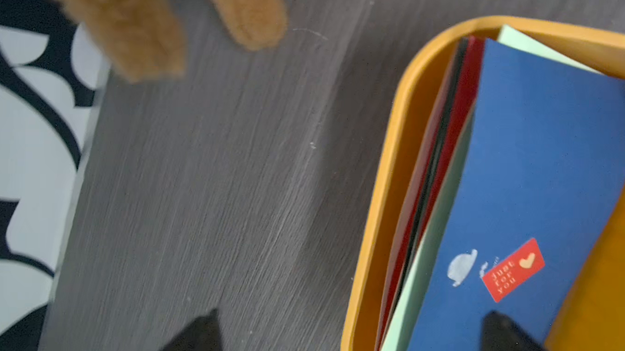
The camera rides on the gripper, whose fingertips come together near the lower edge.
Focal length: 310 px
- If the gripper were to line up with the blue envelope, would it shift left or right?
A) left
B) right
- B
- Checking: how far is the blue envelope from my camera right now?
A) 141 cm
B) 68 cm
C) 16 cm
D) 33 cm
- C
